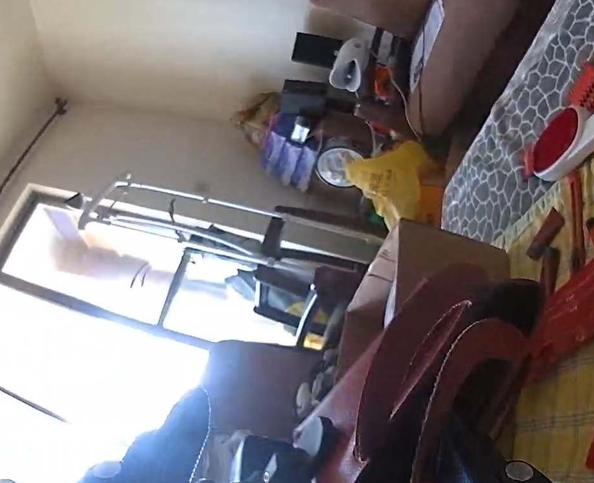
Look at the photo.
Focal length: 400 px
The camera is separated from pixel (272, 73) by 2.059 meters.
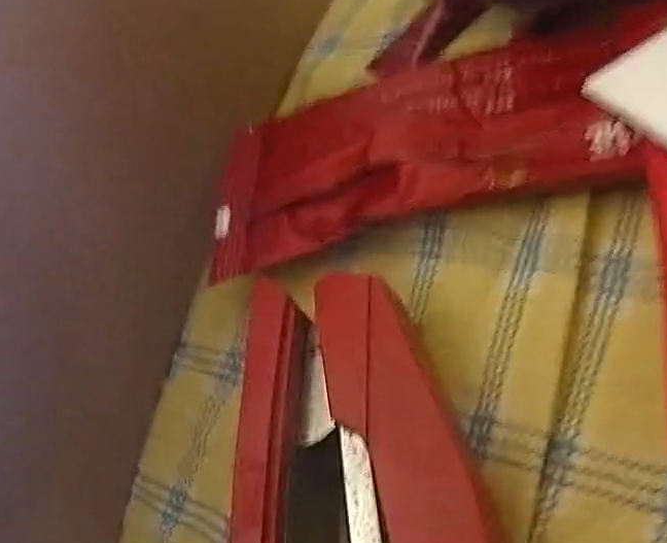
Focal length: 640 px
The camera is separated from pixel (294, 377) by 0.154 meters.
